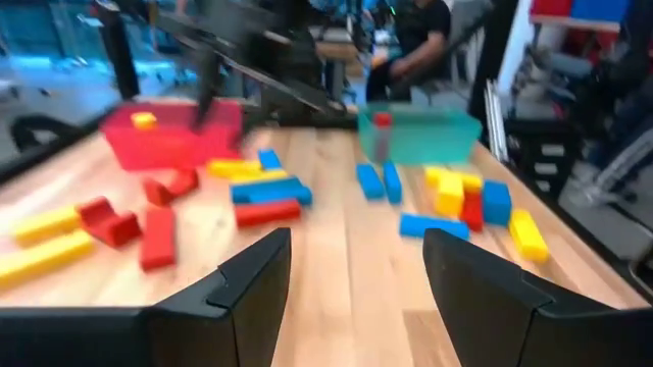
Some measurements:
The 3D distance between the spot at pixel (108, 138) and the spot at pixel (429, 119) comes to 0.51 m.
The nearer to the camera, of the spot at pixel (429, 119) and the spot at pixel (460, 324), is the spot at pixel (460, 324).
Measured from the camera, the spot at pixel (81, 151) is 0.53 m away.
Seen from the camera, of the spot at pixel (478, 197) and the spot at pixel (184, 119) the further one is the spot at pixel (184, 119).
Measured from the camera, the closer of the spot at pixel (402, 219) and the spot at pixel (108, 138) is the spot at pixel (402, 219).
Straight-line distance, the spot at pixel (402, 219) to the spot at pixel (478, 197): 0.12 m.
